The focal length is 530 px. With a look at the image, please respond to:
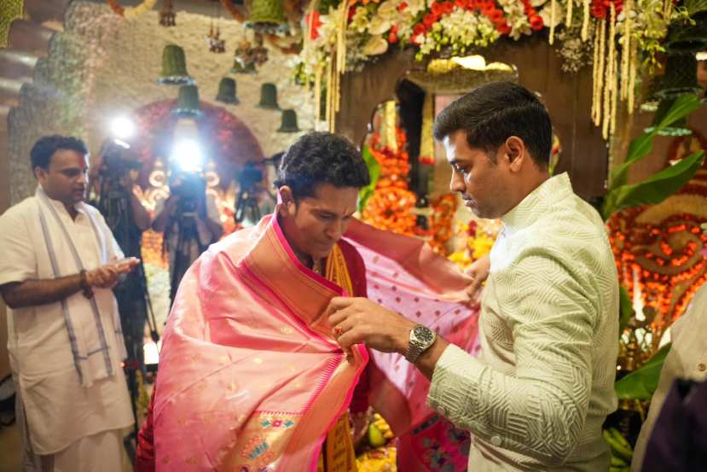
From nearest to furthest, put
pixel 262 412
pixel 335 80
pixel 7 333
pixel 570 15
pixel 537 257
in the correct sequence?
pixel 537 257
pixel 262 412
pixel 7 333
pixel 570 15
pixel 335 80

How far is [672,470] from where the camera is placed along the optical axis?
2.22 ft

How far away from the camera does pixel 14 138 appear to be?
7.54ft

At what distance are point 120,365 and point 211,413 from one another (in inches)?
50.0

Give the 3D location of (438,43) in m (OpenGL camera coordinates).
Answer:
(0.57, 1.28, -3.54)

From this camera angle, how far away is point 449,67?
4441 mm

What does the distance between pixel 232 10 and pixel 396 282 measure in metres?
3.20

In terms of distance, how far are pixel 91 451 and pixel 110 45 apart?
5224 millimetres

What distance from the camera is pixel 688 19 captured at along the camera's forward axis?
9.92 feet

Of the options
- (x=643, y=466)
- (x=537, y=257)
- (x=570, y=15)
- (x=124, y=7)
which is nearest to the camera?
(x=643, y=466)

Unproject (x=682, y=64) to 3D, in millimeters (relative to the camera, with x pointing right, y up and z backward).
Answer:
(1990, 1036, -3215)

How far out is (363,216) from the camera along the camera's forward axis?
16.4 ft

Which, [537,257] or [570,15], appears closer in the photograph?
[537,257]

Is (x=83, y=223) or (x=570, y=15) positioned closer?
(x=83, y=223)

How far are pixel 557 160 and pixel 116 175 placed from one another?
111 inches

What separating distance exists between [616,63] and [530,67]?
20.5 inches

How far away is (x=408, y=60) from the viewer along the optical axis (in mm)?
3748

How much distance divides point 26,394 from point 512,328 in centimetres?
206

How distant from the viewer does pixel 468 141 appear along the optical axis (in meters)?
1.37

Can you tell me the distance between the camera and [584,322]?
1.16 metres

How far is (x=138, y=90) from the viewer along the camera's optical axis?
6684 millimetres

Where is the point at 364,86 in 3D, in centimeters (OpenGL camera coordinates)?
(8, 109, -387)

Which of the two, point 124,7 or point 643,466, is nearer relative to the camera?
point 643,466
